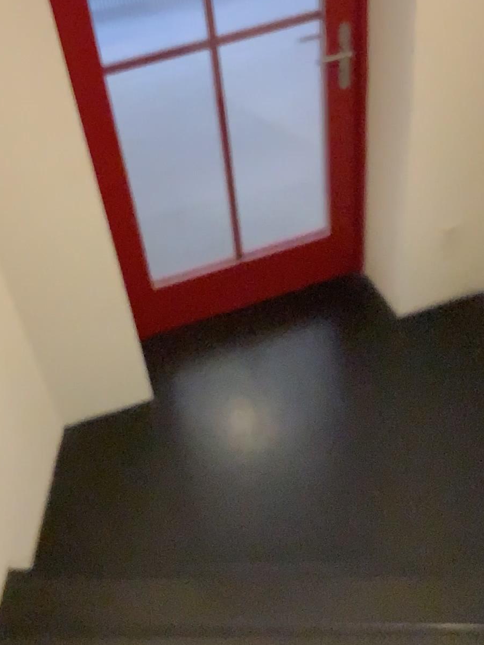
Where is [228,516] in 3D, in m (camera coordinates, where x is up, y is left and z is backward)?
(-0.65, 0.05, -2.88)

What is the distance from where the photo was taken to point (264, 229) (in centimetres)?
392

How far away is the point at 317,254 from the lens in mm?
3581

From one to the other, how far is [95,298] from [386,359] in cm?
116

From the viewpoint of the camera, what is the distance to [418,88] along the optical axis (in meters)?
2.87

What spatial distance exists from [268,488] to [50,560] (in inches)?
30.1

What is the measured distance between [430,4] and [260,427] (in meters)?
1.49

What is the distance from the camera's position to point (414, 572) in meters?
2.53

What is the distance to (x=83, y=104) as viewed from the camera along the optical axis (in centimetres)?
258

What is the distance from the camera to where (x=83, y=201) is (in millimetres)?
2669

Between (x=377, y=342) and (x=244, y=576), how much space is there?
3.95 ft

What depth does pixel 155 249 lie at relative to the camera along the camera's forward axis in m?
4.06

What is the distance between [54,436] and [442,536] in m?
1.41

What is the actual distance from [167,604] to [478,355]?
1572 mm

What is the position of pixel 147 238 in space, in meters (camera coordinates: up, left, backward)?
(0.39, 0.44, -4.07)

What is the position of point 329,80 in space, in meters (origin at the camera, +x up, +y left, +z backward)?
(0.82, -0.30, -3.05)

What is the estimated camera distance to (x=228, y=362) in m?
3.41

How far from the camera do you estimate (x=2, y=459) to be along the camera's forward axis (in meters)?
2.65
